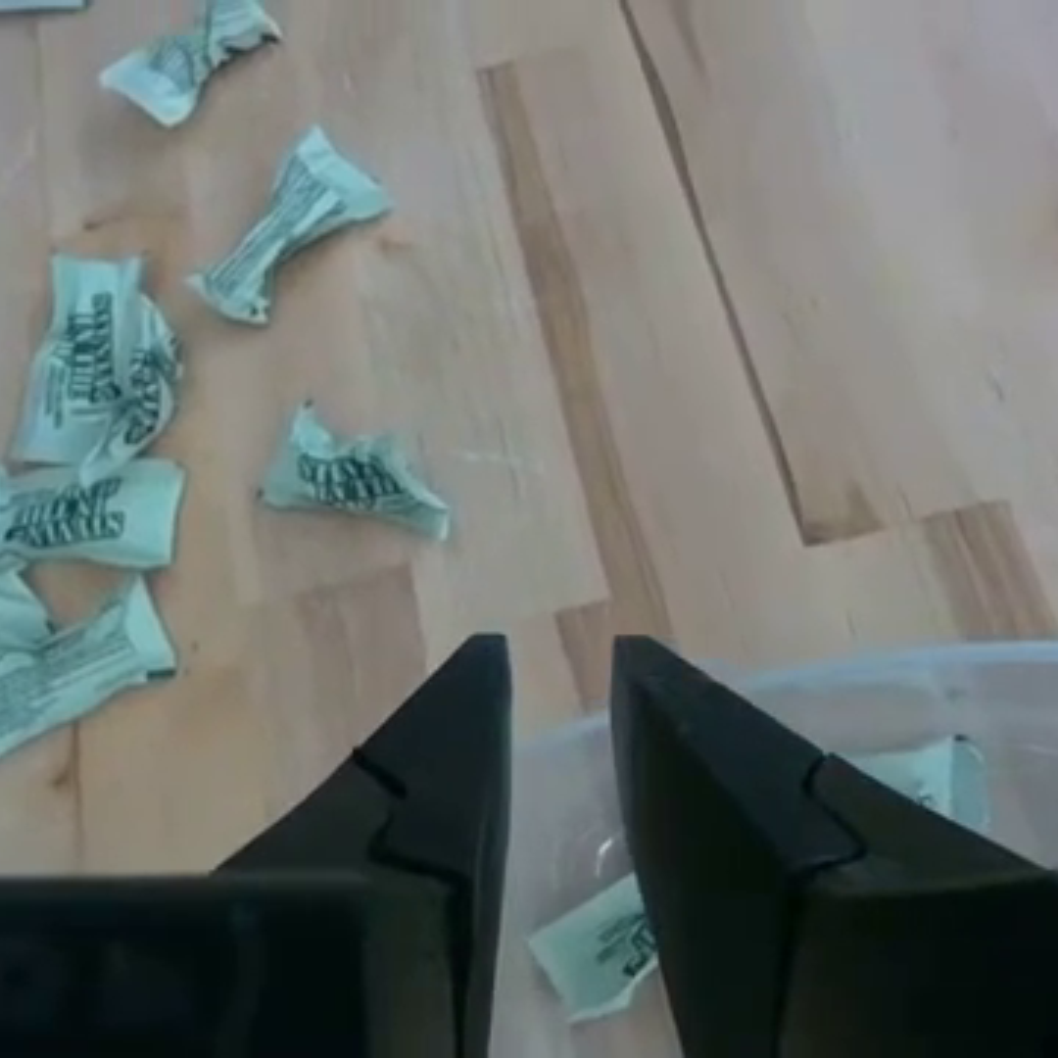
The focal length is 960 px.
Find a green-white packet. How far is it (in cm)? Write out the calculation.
Pixel: (327, 195)
Edges: (213, 307), (354, 165)
Size in pixels = √((354 − 213)² + (307 − 165)²) = 200 px
True size ≈ 5.3 cm
Depth = focal length × true size ÷ size in pixels = 960 × 5.3 ÷ 200 = 25.4 cm
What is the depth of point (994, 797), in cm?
18.7
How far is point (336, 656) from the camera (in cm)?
22.2
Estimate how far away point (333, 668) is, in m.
0.221
